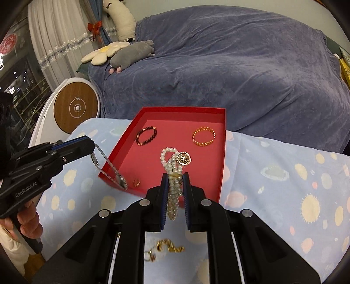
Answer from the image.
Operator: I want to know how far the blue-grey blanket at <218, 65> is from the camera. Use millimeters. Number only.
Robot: 644
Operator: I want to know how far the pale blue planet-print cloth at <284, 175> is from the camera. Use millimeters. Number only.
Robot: 208
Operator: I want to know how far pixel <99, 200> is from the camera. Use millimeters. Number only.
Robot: 257
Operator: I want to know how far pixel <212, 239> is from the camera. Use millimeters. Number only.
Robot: 49
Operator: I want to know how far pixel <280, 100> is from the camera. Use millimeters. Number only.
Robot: 522
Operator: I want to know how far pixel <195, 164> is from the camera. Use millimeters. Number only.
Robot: 280
